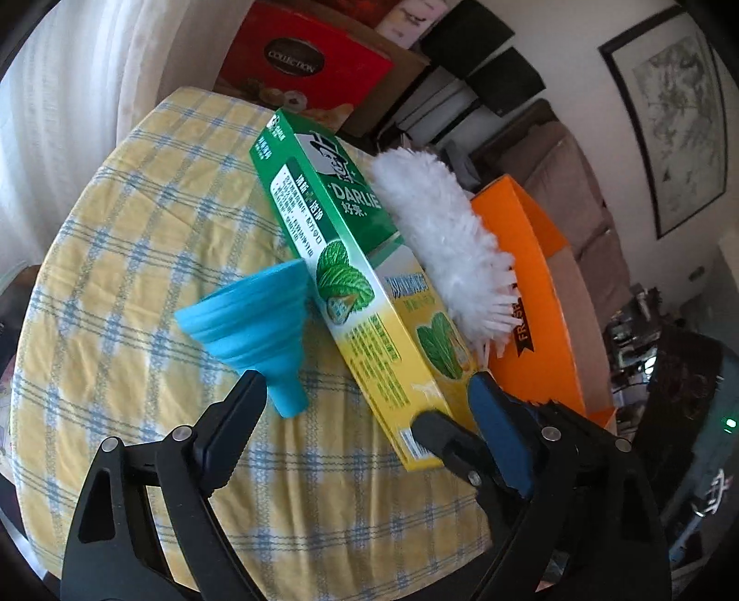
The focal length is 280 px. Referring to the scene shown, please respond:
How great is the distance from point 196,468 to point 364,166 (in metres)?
0.279

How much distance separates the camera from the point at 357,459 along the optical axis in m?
0.145

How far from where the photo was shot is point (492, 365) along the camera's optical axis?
25.1 centimetres

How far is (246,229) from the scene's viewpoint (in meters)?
0.163

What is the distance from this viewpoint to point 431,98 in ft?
2.607

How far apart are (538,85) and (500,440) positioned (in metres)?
0.998

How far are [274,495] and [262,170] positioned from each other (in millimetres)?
195

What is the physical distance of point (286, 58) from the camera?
13.66 inches

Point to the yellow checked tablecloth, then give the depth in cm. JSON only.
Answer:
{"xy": [139, 287], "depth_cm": 11.3}

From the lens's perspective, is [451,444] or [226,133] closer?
[451,444]

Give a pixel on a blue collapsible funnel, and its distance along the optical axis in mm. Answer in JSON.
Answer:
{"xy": [250, 319], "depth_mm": 100}

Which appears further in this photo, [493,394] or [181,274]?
[181,274]

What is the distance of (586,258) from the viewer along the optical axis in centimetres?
114.1

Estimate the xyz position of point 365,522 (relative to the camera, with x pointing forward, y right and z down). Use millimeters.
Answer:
(128, -1, 129)

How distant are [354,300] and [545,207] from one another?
39.14 inches

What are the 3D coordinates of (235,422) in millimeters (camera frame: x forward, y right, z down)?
(78, -42, 40)

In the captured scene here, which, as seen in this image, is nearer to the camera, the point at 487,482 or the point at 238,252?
the point at 487,482

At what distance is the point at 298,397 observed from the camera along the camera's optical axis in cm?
12.9

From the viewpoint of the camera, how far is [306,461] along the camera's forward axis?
0.129 metres
